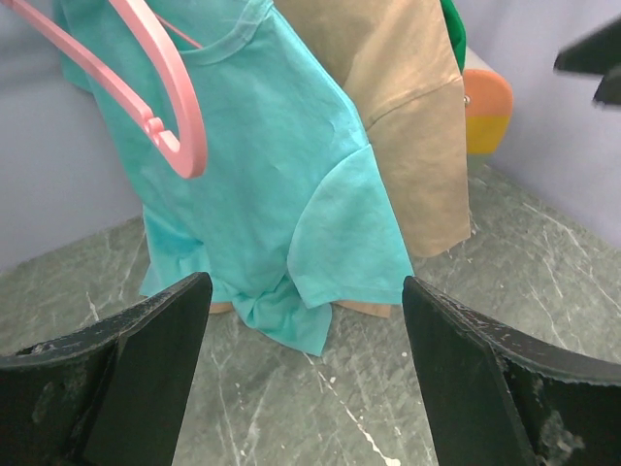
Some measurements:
Q: how far are the fingertips from the cloth at (287, 220)?
Answer:
9.5 in
